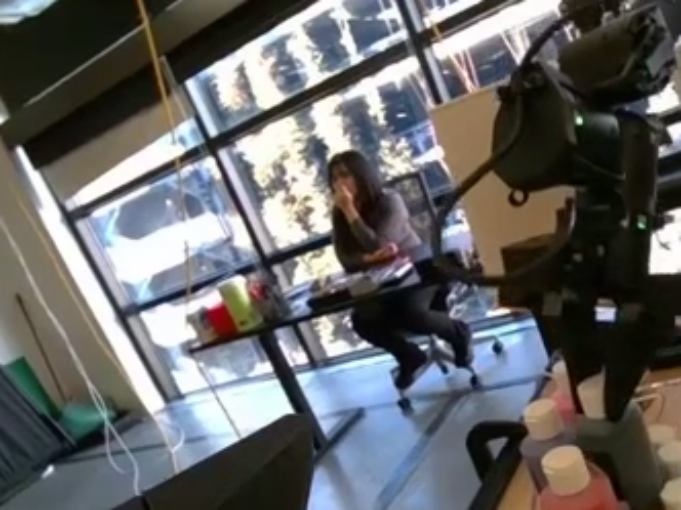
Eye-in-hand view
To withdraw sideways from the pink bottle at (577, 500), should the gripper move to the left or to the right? left
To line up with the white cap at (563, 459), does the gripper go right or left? right
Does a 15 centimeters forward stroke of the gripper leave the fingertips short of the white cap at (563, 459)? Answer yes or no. yes
